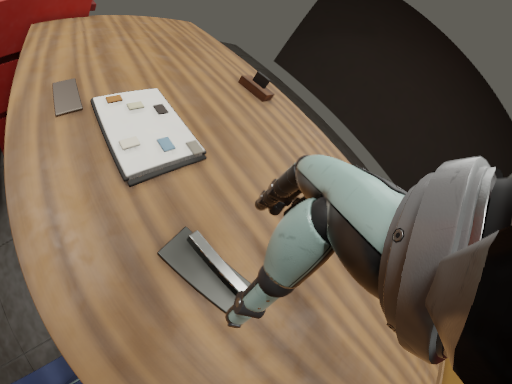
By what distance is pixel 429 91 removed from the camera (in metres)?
2.58

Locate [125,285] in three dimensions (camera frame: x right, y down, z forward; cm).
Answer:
(-13.0, 9.3, 16.9)

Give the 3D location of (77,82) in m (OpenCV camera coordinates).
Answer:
(-0.338, -0.207, 0.262)

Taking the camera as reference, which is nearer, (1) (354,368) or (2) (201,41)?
(1) (354,368)

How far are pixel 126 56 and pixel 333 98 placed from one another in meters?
4.22

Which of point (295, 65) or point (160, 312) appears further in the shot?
point (295, 65)

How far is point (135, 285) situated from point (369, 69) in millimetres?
4427

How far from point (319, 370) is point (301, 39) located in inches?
196.60

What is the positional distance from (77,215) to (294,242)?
9.06 inches

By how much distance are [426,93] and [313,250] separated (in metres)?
4.33

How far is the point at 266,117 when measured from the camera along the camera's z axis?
506 millimetres

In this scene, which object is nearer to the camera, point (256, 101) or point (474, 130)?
point (256, 101)

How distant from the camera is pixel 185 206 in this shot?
0.26 metres

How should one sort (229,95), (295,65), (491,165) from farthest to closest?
(295,65)
(491,165)
(229,95)

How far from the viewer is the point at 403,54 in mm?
2599

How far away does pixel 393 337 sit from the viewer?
0.30m

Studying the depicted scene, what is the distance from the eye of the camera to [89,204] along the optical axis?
189 millimetres

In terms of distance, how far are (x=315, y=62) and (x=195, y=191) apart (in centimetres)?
455.2

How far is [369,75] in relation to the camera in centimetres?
318.2

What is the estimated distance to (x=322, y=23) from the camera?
3232 millimetres

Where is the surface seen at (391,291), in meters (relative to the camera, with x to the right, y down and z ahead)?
(0.036, 0.026, 0.044)

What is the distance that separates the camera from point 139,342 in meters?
0.14

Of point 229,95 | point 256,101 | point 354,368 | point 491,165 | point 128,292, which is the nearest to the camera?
point 128,292
